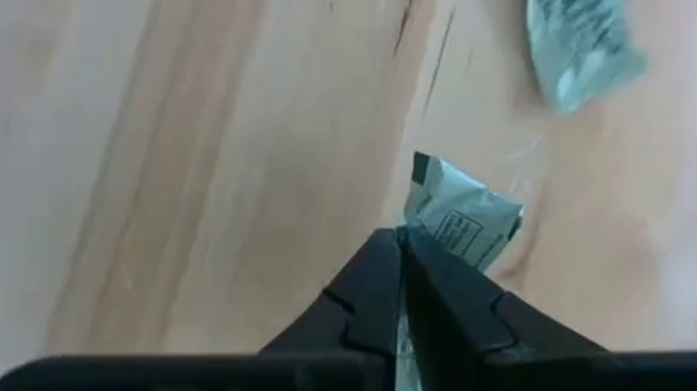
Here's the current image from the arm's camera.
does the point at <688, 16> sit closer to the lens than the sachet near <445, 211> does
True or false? False.
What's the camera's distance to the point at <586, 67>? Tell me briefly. Estimated at 13.5 centimeters.
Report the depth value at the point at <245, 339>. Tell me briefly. Approximately 12.6 centimeters.
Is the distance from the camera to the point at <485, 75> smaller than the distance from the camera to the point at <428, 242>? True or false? False.
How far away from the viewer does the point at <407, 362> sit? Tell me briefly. It's 10.3 centimeters away.
